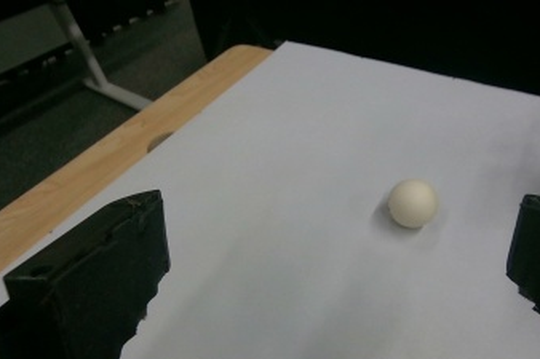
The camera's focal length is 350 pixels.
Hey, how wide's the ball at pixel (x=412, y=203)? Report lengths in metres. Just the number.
0.038
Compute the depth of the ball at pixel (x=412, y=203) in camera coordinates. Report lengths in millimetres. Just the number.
268
